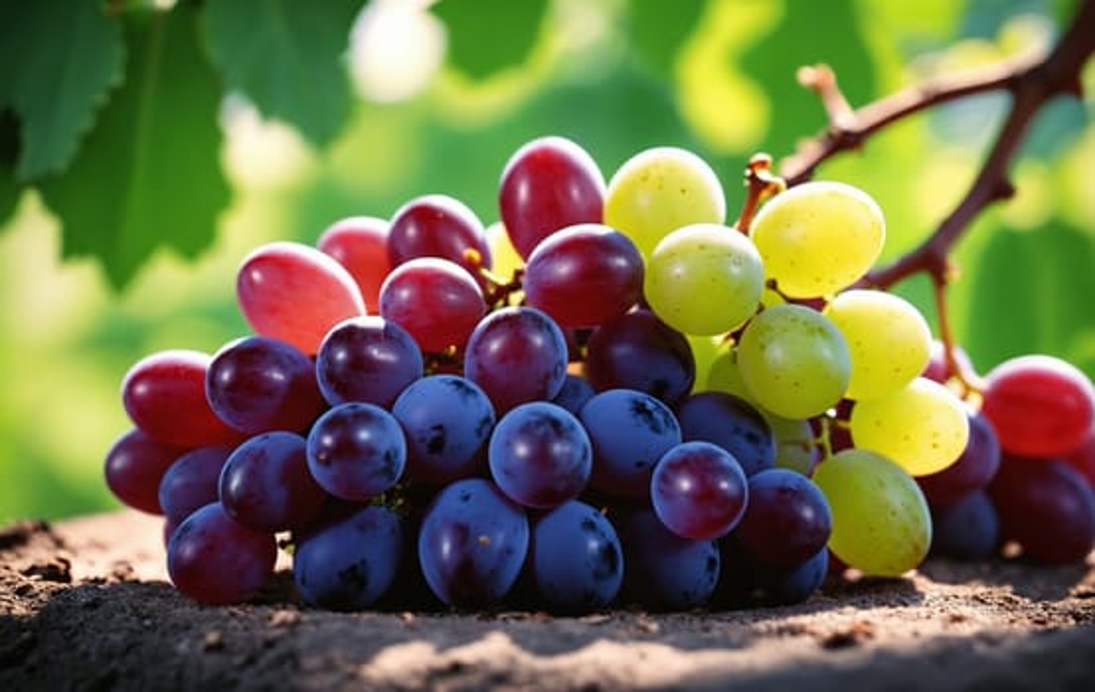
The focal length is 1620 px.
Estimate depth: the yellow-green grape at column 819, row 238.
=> Maybe 30.6cm.
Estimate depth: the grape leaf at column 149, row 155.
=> Maybe 41.6cm.
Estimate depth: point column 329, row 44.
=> Maybe 37.7cm.
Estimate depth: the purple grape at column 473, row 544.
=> Maybe 27.0cm.
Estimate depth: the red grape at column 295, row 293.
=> Maybe 30.3cm.
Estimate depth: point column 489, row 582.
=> Maybe 27.1cm.
